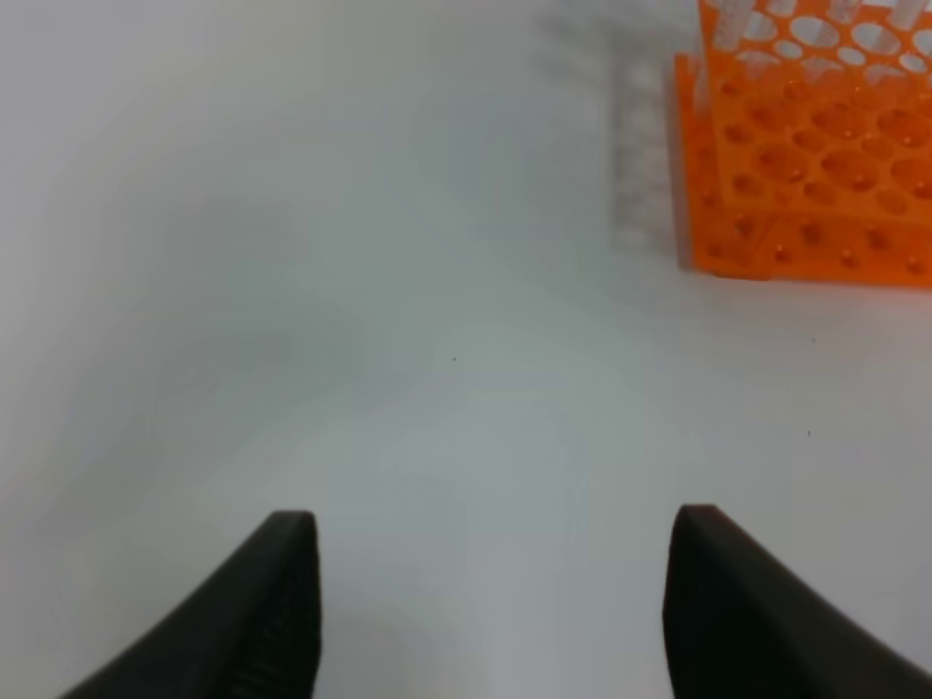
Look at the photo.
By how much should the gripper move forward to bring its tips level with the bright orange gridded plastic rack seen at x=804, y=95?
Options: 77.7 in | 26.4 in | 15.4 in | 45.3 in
15.4 in
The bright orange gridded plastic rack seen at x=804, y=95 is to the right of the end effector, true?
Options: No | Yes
Yes
